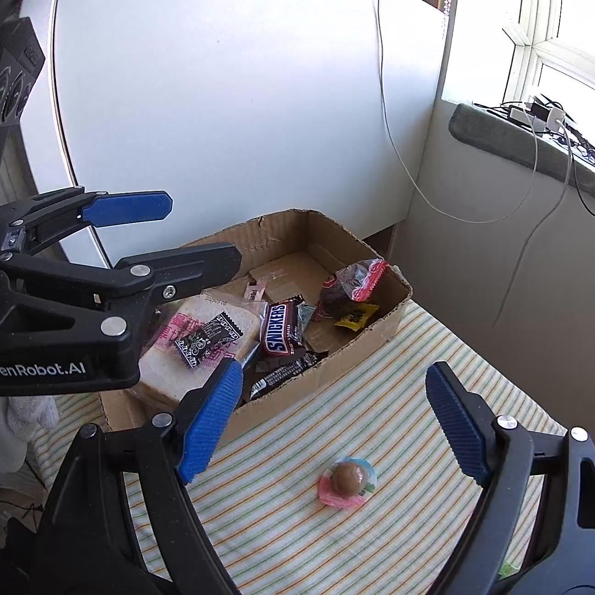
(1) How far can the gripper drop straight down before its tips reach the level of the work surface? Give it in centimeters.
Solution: 10.4 centimeters.
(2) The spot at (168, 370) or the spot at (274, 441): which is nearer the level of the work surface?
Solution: The spot at (274, 441).
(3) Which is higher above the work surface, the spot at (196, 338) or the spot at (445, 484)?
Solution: The spot at (196, 338).
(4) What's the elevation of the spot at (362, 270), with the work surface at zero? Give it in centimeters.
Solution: 5.9 centimeters.
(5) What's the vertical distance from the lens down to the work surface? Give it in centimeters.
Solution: 22.3 centimeters.
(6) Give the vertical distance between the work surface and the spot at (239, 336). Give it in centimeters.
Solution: 4.3 centimeters.
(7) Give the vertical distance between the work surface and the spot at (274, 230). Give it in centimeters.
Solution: 4.0 centimeters.
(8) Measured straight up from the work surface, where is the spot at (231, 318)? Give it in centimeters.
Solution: 4.4 centimeters.
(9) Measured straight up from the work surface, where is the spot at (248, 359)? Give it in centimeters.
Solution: 3.7 centimeters.
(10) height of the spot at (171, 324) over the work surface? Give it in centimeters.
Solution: 4.3 centimeters.
